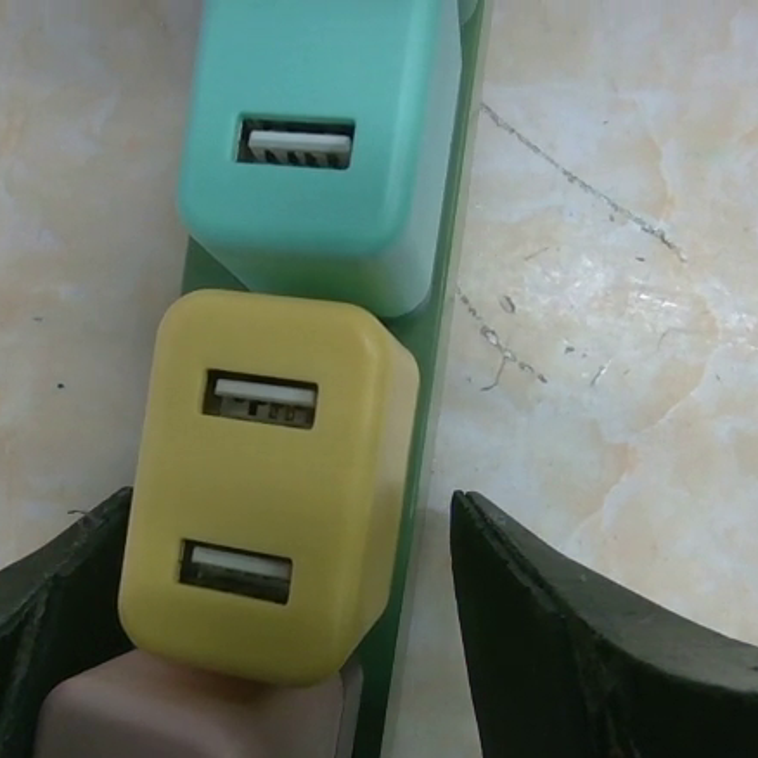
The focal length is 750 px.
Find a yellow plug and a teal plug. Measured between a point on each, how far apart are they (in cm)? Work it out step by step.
Yellow plug: at (281, 398), depth ≈ 8.1 cm
Teal plug: at (322, 113), depth ≈ 7.9 cm
Offset in the image plane ≈ 3.0 cm
Depth offset = 8.1 - 7.9 = 0.2 cm
Distance = √(offset in the image plane² + depth offset²) = √(3.0² + 0.2²) = 3.0 cm
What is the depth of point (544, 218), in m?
0.163
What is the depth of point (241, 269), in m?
0.088
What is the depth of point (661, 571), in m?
0.153
